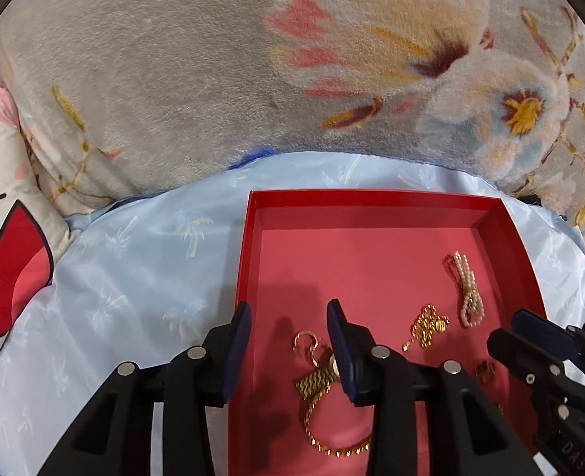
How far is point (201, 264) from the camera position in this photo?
207 millimetres

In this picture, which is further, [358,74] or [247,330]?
[358,74]

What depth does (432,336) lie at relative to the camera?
15.9 centimetres

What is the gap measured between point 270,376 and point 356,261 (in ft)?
0.373

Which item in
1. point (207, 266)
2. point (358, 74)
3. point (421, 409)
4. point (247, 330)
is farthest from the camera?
point (207, 266)

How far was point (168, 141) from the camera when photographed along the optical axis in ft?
0.700

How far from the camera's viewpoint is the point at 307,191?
18.2 centimetres

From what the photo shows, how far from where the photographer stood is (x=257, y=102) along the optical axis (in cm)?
19.0

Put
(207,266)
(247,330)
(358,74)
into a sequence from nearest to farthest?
1. (247,330)
2. (358,74)
3. (207,266)

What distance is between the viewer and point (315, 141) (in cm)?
22.8

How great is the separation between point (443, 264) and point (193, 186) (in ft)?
0.869

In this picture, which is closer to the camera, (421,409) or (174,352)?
(421,409)

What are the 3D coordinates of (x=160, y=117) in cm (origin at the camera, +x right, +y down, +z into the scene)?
(-12.4, -11.4, 18.8)

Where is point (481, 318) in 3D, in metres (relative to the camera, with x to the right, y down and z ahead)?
(0.166, 0.069, 0.159)

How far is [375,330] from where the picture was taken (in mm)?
166

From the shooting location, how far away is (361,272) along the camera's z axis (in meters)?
0.193

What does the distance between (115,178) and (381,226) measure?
1.005 feet

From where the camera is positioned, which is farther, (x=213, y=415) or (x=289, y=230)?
(x=289, y=230)

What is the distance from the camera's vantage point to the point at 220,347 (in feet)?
0.270

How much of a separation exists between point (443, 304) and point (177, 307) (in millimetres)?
223

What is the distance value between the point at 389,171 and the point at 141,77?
241mm

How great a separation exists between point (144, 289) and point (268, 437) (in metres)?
0.160

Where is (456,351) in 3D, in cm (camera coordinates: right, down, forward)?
(13.2, 9.0, 14.9)
